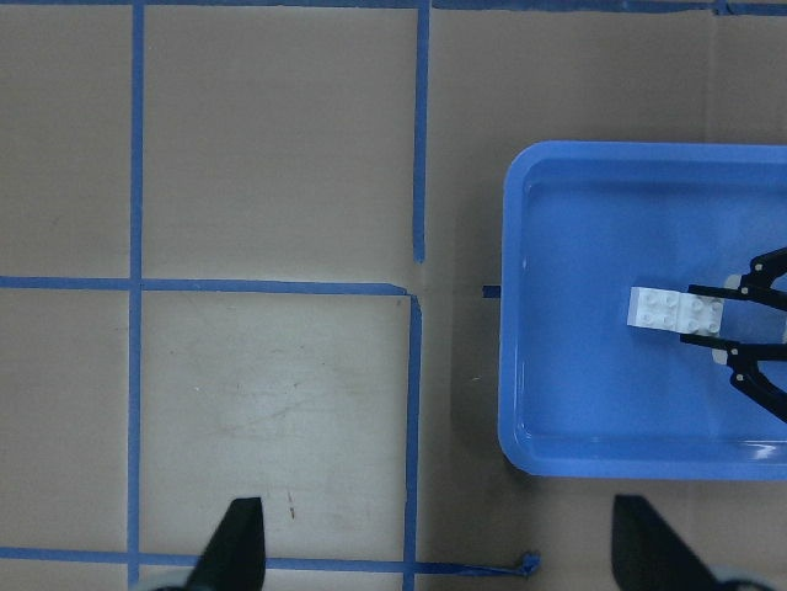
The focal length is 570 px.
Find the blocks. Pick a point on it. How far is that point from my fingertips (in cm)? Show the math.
Where the fingertips would meet: at (440, 502), depth ≈ 16.0 cm
Blocks: at (665, 308), depth ≈ 45.9 cm
Forward = object depth - fingertip depth = 45.9 - 16.0 = 29.9 cm
Right of the fingertips ≈ 20.4 cm
Down from the fingertips ≈ -4.9 cm
Straight-line distance = sqrt(forward^2 + right^2 + down^2) = sqrt(29.9^2 + 20.4^2 + (-4.9)^2) = 36.5 cm
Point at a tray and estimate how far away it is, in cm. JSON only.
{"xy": [592, 419], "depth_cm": 48.4}
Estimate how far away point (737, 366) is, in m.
0.42
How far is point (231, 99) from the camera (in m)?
0.48
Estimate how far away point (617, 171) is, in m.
0.47
